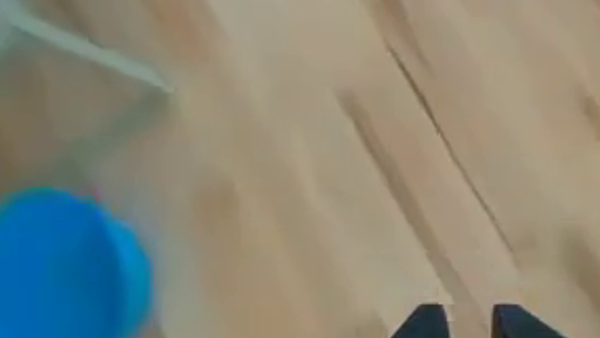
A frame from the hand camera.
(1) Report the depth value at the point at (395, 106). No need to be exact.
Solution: 0.43 m
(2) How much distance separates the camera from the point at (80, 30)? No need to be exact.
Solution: 0.53 m
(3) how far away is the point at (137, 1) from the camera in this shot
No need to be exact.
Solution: 0.51 m
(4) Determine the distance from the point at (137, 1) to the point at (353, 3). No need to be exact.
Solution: 0.16 m
